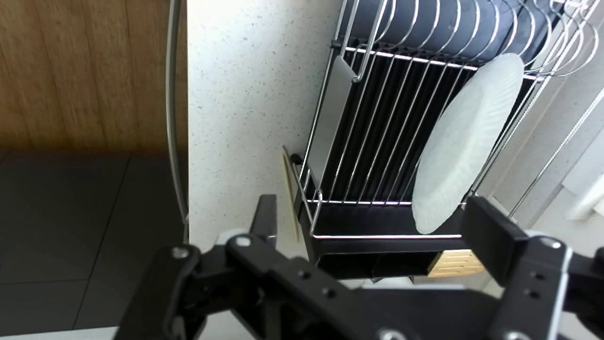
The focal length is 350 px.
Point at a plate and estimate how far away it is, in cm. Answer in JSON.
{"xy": [465, 146], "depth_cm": 34.0}
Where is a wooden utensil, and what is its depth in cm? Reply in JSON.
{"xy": [455, 263], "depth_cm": 53.1}
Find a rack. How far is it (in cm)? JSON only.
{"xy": [377, 127], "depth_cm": 47.3}
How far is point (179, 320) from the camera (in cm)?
8.3
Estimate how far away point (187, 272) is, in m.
0.099
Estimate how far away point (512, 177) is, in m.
0.707
